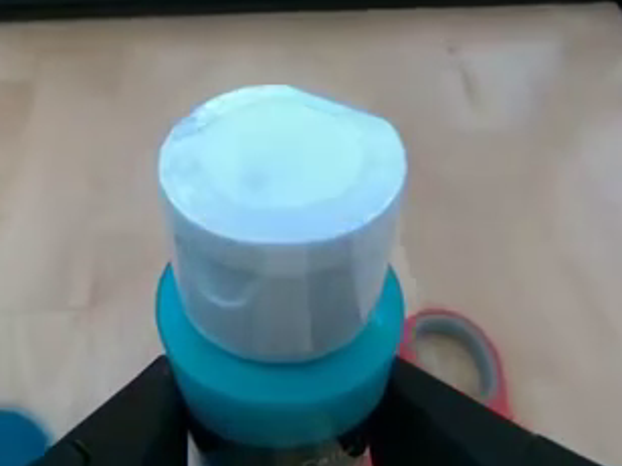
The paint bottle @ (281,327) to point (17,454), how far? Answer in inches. 5.4 in
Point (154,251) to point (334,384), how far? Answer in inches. 9.1 in
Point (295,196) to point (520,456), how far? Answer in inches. 1.4 in
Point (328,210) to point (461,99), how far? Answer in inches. 13.5 in
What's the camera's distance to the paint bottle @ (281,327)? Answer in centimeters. 6.9 cm
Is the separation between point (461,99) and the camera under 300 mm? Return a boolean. False
